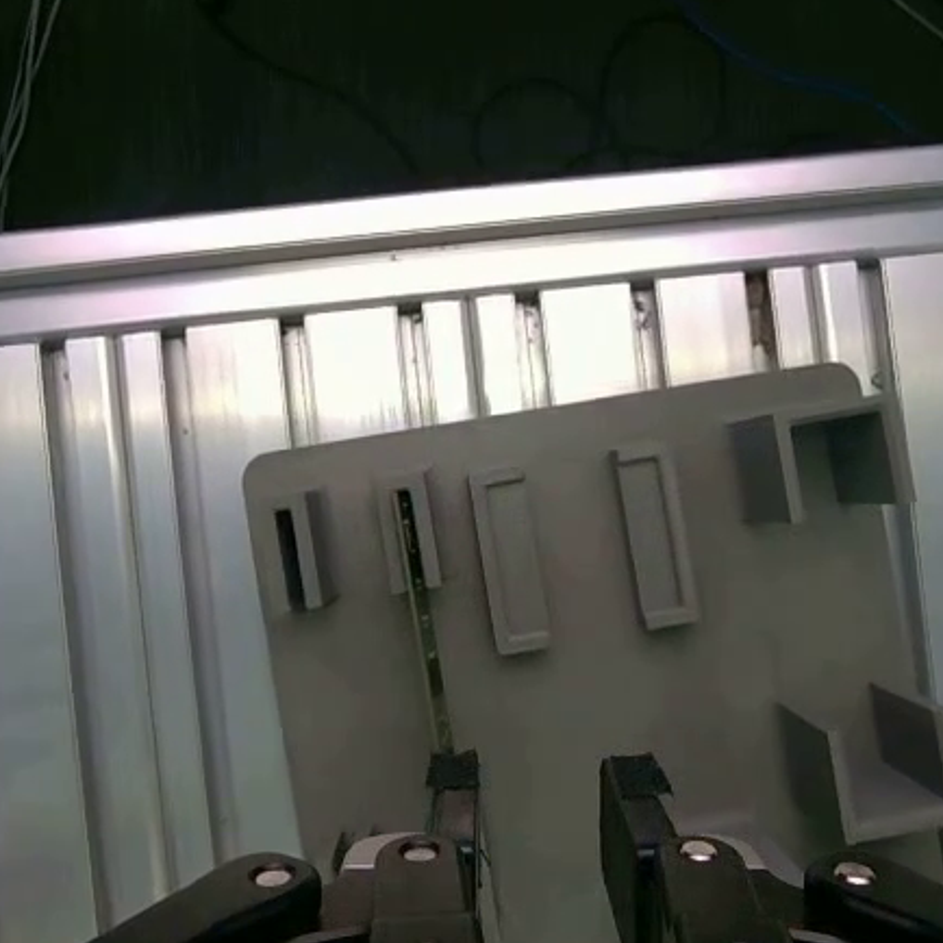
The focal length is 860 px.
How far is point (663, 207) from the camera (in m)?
0.295
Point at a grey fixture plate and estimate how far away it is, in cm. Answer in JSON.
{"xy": [787, 618], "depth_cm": 28.5}
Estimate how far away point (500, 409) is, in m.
0.291
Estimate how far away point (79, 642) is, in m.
0.285
